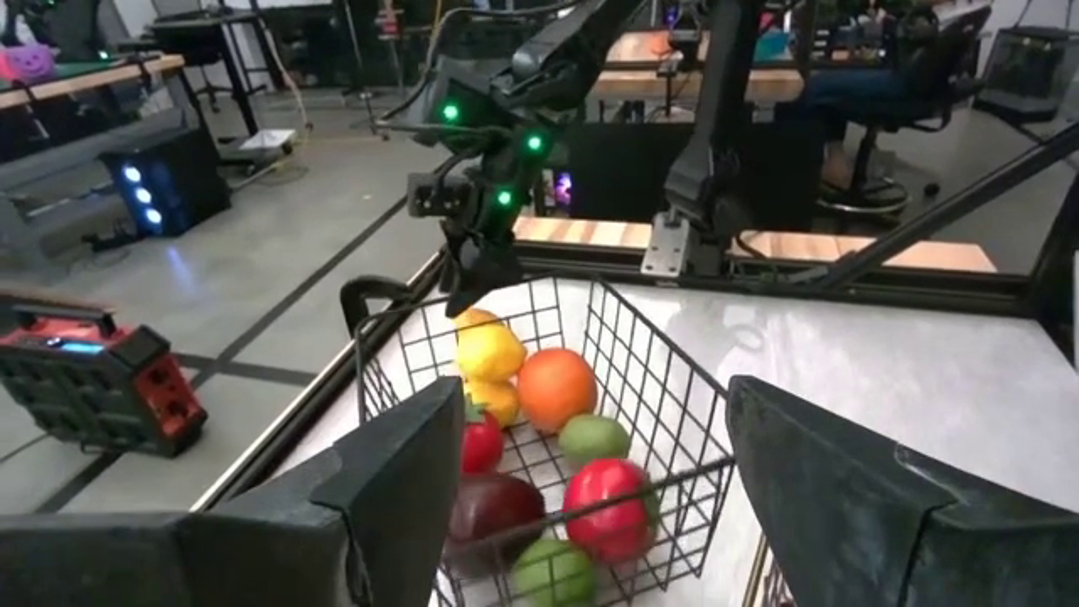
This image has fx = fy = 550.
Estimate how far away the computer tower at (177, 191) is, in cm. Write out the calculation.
Actual span ≈ 51.1 cm
Edges: (151, 138), (194, 225)
Span in the image = √((194 − 151)² + (225 − 138)²) = 97 px
Depth = focal length × actual span / span in the image = 550 × 51.1 / 97 = 289.7 cm
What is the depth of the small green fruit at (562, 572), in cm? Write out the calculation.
Actual span ≈ 5.2 cm
Edges: (513, 572), (594, 572)
Span in the image = 594 − 513 = 81 px
Depth = focal length × actual span / span in the image = 550 × 5.2 / 81 = 35.3 cm
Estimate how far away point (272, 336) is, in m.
2.219
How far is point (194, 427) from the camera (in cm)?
171.9
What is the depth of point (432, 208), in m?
0.499
